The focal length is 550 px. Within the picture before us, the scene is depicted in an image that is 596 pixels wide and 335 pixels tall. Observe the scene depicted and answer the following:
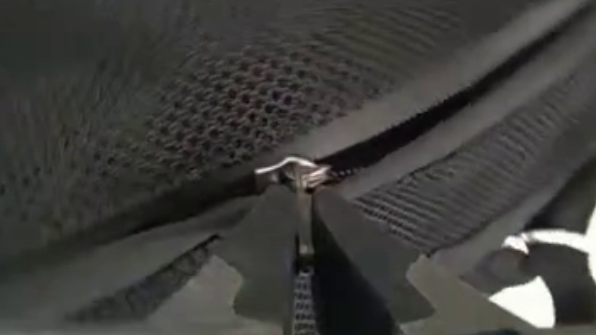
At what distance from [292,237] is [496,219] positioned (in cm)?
10.9

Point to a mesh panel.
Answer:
(136, 36)

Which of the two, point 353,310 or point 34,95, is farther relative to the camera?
point 34,95

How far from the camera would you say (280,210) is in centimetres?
9.2

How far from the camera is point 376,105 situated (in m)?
0.144

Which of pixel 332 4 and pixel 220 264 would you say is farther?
pixel 332 4

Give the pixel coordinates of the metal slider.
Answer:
(288, 173)

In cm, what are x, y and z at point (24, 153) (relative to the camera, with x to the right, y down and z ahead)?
(-6.1, -0.3, 11.8)

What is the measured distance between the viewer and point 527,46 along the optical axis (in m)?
0.167

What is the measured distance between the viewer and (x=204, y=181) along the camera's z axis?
0.128 meters

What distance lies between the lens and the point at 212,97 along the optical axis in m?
0.130

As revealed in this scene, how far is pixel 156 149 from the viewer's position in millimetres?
126

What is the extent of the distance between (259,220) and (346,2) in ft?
0.265

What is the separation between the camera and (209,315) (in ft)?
0.198

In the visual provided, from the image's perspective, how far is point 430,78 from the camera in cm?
15.0

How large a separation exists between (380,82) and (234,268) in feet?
0.283

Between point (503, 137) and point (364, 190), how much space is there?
0.164 ft

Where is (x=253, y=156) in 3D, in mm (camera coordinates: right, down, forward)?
(-11, -3, 133)
